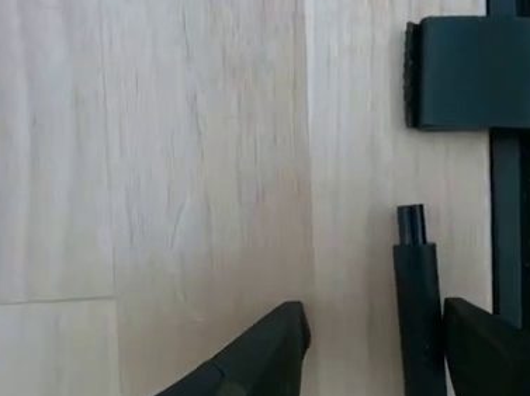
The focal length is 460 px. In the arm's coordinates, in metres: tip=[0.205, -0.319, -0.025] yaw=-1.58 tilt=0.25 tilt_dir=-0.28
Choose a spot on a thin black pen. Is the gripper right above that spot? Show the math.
Thin black pen: pixel (419, 330)
Going straight down, the gripper lands at: (366, 313)
Offset right in the picture: about 0.008 m
Offset up in the picture: about 0.001 m
Picture right, in the arm's axes = (cos(yaw), sin(yaw)) = (cos(-1.58), sin(-1.58)) = (-0.009, -1.000)
Picture up, in the arm's axes = (-sin(yaw), cos(yaw)) = (1.000, -0.009)
Move = offset right * picture right + offset up * picture up = 0.008 * (-0.009, -1.000) + 0.001 * (1.000, -0.009) = (0.001, -0.008) m
Goal = tip + move = (0.205, -0.319) + (0.001, -0.008) = (0.206, -0.327) m
Distance to move = sqrt(0.001^2 + (-0.008)^2) = 0.008 m
Lined up (within 0.02 m)? 0.008 < 0.02, so yes
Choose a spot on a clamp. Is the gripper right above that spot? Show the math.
Clamp: pixel (525, 68)
Going straight down, the gripper lands at: (366, 313)
Offset right in the picture: about 0.027 m
Offset up in the picture: about 0.052 m
Picture right, in the arm's axes = (cos(yaw), sin(yaw)) = (cos(-1.58), sin(-1.58)) = (-0.009, -1.000)
Picture up, in the arm's axes = (-sin(yaw), cos(yaw)) = (1.000, -0.009)
Move = offset right * picture right + offset up * picture up = 0.027 * (-0.009, -1.000) + 0.052 * (1.000, -0.009) = (0.052, -0.027) m
Goal = tip + move = (0.205, -0.319) + (0.052, -0.027) = (0.257, -0.346) m
Distance to move = sqrt(0.052^2 + (-0.027)^2) = 0.059 m
Lined up (within 0.02 m)? 0.059 >= 0.02, so no
